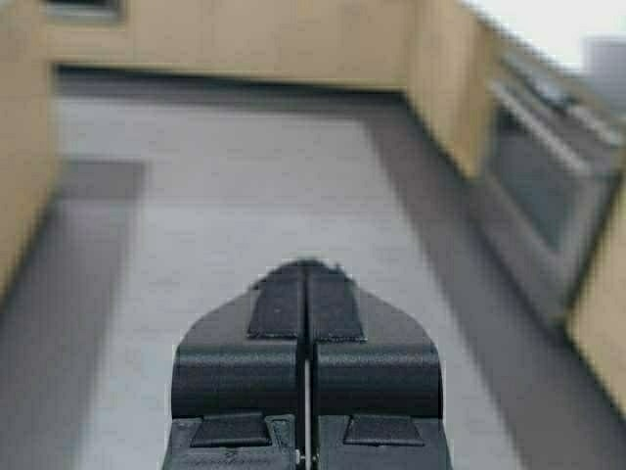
### please estimate depth for the spot at (484, 223)
Tell me briefly.
About 258 cm.

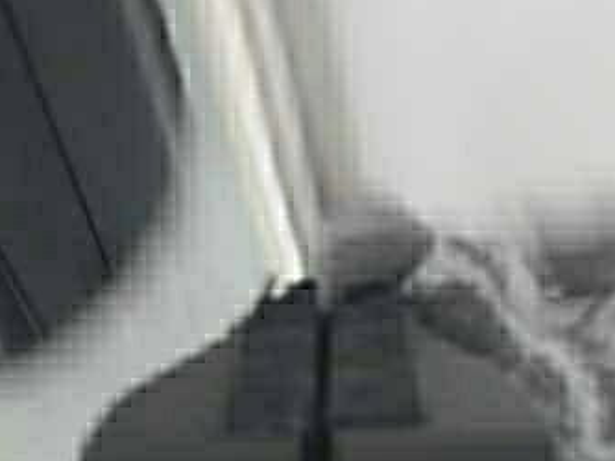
### please estimate depth for the spot at (217, 194)
Tell me briefly.
About 50 cm.

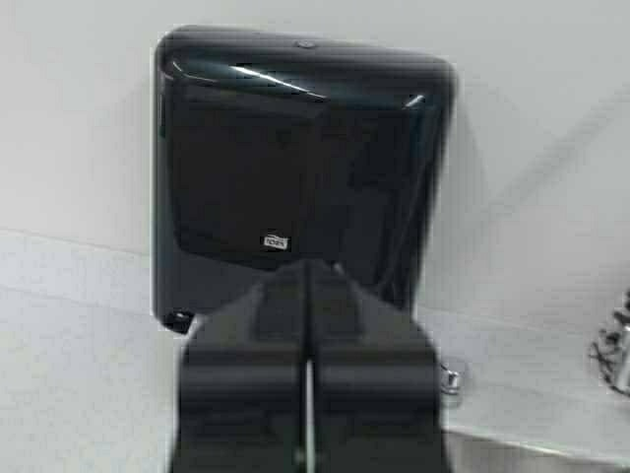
### please estimate depth for the spot at (155, 437)
Tell me briefly.
About 71 cm.

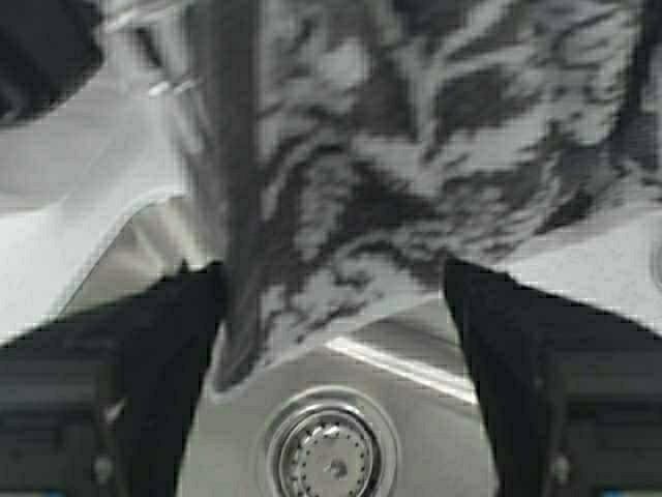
### please estimate depth for the spot at (227, 479)
Tell me briefly.
About 46 cm.

